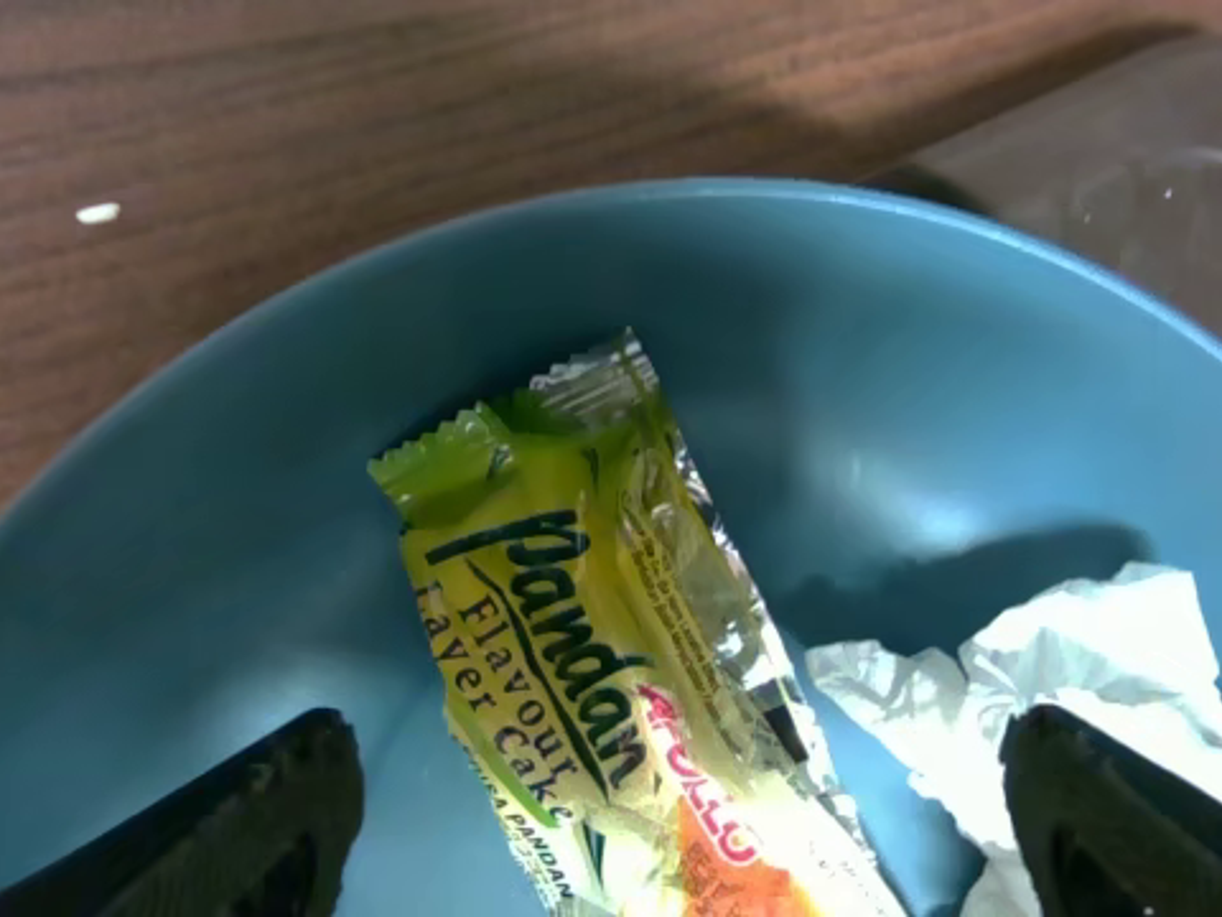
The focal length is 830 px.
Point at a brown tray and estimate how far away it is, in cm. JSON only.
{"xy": [1213, 166], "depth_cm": 15.8}
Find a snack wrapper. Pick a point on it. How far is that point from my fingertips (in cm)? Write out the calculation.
Where the fingertips would meet: pixel (670, 753), depth ≈ 9.5 cm
Snack wrapper: pixel (630, 717), depth ≈ 11.4 cm
Ahead = object depth − fingertip depth = 11.4 − 9.5 = 1.9 cm
Right of the fingertips ≈ -0.6 cm
Down from the fingertips ≈ 0.2 cm
Distance = √(ahead² + right² + down²) = √(1.9² + (-0.6)² + 0.2²) = 2.0 cm
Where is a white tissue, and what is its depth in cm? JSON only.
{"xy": [1098, 650], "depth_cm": 12.2}
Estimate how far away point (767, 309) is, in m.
0.112
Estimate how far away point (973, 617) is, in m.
0.136
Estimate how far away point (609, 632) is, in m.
0.113
